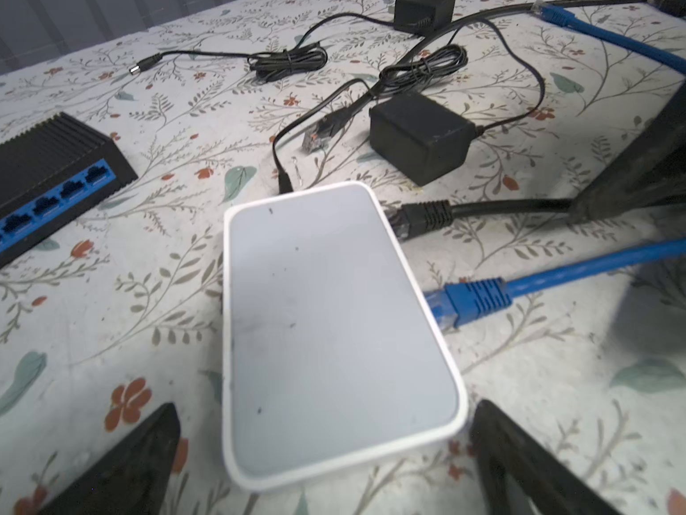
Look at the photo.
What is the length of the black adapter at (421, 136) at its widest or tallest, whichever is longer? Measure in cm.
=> Measured along its longest side, the black adapter at (421, 136) is about 6.1 cm.
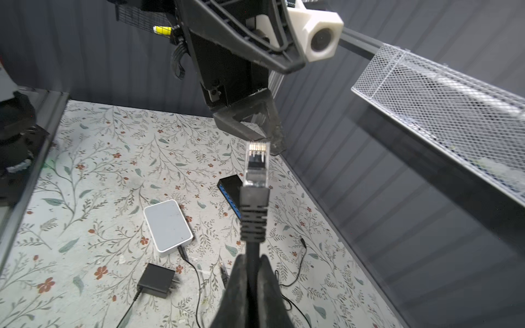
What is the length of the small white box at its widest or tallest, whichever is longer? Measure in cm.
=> Measured along its longest side, the small white box is about 10.3 cm.
